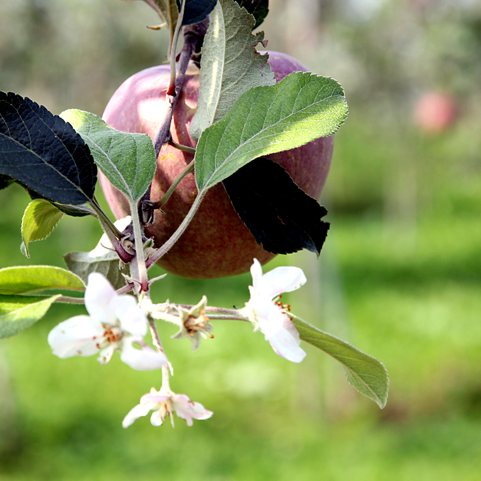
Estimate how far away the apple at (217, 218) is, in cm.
95.0
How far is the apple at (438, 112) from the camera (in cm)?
629.6
